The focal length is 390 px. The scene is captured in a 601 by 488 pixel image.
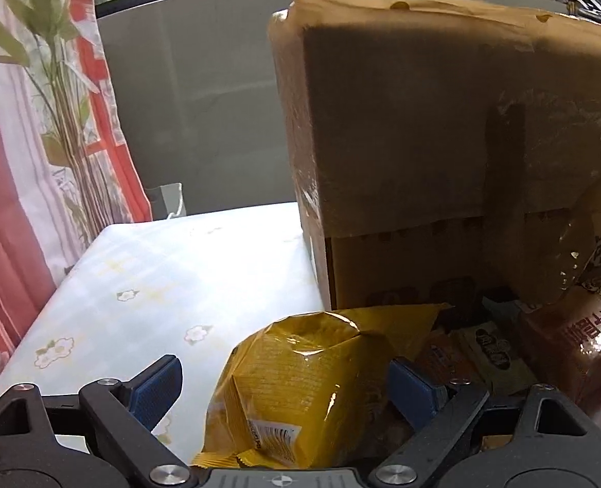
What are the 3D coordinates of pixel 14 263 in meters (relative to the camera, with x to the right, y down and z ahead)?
(-0.343, 0.017, 0.371)

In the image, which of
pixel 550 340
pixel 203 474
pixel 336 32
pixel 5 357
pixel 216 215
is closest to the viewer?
pixel 203 474

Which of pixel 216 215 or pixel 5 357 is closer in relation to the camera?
pixel 5 357

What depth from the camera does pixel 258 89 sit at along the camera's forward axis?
54.27 inches

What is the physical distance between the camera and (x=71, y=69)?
20.38 inches

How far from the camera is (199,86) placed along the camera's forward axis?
1.323 meters

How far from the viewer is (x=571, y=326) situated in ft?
0.652

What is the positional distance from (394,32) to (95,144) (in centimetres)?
60.6

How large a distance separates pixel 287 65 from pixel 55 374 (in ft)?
0.991

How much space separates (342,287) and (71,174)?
0.498 m

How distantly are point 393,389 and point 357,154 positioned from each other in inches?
4.69

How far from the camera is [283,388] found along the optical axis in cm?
14.1

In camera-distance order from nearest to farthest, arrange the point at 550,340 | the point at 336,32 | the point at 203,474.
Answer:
1. the point at 203,474
2. the point at 336,32
3. the point at 550,340

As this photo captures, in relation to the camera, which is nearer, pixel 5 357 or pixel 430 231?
pixel 430 231

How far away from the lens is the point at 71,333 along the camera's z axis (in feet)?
1.039

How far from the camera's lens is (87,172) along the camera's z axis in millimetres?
570

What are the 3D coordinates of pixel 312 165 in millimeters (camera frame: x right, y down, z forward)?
(7, -43, 208)

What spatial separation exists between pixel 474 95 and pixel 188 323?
0.277m

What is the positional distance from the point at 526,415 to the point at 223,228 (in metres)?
0.436

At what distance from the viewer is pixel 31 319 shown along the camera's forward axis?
15.22 inches

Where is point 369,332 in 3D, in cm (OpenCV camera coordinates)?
(2.9, 3.7, 15.7)

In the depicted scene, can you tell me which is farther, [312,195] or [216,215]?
[216,215]

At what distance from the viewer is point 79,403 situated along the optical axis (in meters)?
0.082
